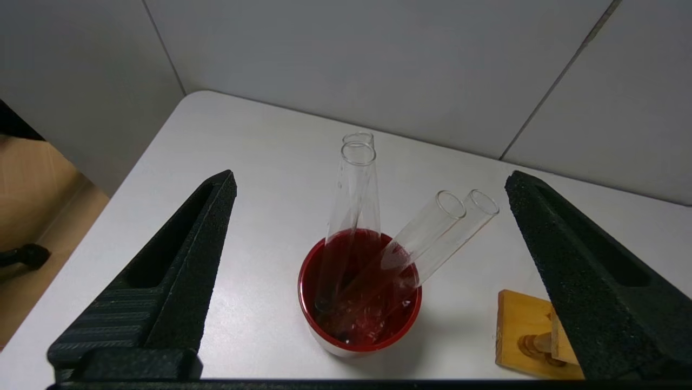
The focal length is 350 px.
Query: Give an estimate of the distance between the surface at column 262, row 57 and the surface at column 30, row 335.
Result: 32.7 cm.
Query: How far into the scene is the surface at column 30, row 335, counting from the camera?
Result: 28.7 cm.
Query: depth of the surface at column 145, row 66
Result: 44.1 cm.
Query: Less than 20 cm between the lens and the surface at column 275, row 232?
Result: No.
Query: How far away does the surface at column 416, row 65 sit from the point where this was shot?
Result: 33.3 cm.
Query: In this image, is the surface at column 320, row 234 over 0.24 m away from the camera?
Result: Yes.
